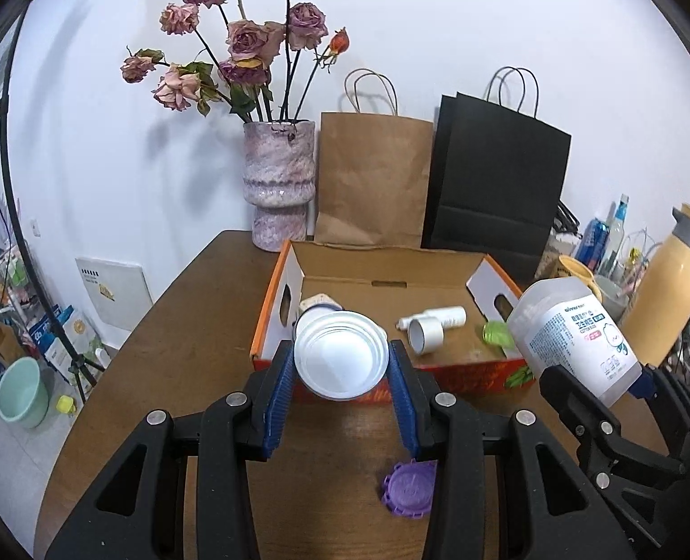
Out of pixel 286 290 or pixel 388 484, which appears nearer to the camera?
pixel 388 484

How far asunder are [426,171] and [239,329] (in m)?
0.402

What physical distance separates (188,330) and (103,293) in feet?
2.712

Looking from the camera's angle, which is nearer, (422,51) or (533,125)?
(533,125)

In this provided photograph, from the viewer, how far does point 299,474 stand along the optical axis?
191mm

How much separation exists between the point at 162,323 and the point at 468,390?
0.392 metres

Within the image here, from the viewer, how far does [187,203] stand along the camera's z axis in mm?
570

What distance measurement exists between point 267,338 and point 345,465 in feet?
0.449

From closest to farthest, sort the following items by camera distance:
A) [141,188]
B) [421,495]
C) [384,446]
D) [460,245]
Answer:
[421,495], [384,446], [460,245], [141,188]

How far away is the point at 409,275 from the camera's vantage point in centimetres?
43.9

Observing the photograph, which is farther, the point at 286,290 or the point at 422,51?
the point at 422,51

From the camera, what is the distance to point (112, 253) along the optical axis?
26.08 inches

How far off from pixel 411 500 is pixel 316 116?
584mm

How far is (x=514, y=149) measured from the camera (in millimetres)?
370

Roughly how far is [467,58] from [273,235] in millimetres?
517

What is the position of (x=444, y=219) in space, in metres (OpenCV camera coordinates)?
(0.172, -0.103, 0.448)

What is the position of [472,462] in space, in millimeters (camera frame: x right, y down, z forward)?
(28, 41, 47)

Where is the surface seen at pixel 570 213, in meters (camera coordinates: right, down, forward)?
(0.523, -0.150, 0.469)

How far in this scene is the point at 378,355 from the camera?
0.113m

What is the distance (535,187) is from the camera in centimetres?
39.5

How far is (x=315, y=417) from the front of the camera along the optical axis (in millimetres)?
243

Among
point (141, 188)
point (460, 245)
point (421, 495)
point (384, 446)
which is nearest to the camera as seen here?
point (421, 495)

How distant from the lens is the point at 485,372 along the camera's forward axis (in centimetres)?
23.7
